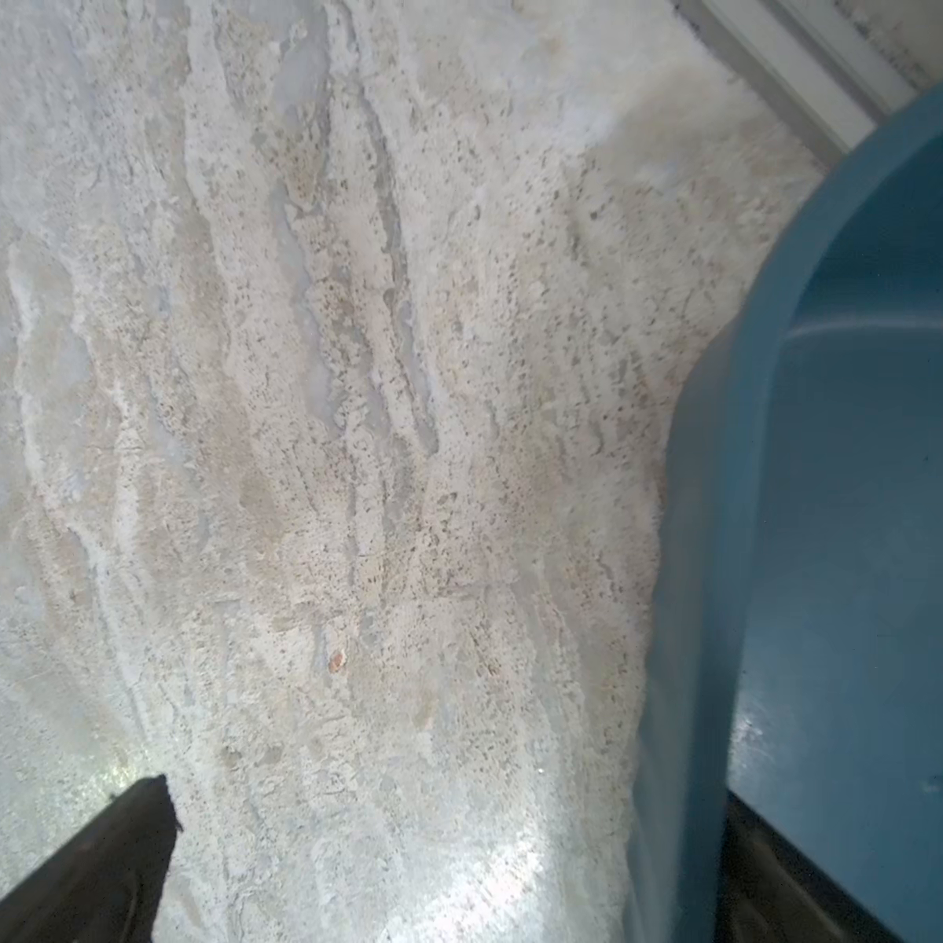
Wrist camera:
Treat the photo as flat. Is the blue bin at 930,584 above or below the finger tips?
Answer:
Above
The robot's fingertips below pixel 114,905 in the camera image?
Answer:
Nope
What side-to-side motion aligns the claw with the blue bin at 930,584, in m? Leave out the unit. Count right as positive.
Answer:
0.126
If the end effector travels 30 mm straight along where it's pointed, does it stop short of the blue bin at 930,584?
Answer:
Yep
